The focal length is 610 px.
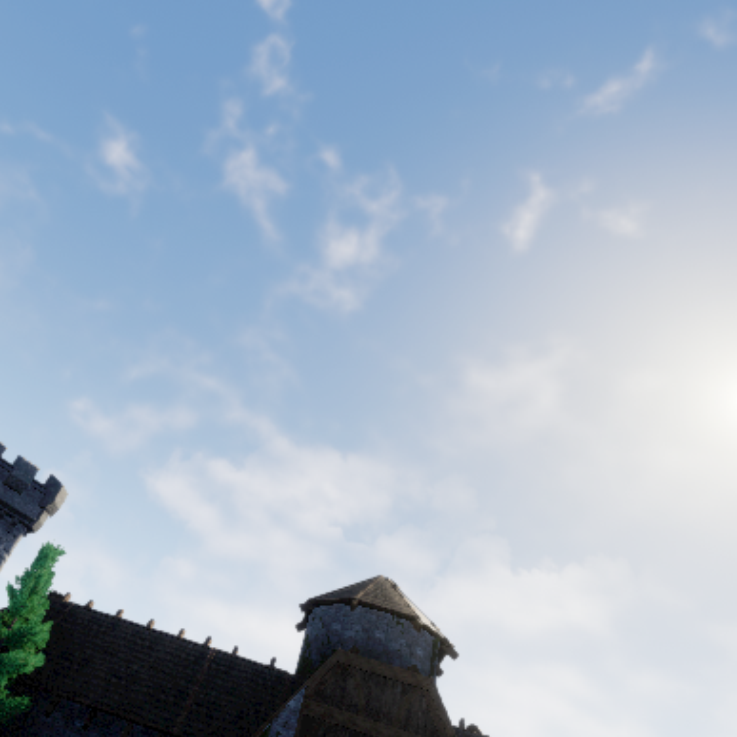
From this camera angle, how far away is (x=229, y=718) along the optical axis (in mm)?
21293

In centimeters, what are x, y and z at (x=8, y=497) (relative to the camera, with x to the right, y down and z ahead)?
(-2289, 816, 3698)

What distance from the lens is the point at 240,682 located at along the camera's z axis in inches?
897

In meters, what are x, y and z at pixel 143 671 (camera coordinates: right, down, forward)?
(-8.20, 10.78, 22.05)

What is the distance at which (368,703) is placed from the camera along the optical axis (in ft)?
64.0

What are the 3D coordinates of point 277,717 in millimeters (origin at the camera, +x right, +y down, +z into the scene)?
(-2871, 10236, 18779)

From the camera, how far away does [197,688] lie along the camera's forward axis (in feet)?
72.2

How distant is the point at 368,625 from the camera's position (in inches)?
948

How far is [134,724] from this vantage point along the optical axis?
20.5m

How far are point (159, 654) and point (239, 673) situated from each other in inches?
120

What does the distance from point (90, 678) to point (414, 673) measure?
36.5 feet

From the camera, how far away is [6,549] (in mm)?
36643

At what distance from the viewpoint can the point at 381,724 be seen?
19143 millimetres

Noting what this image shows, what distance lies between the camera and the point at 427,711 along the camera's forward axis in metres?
19.7

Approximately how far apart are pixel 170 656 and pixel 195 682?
1.49 m
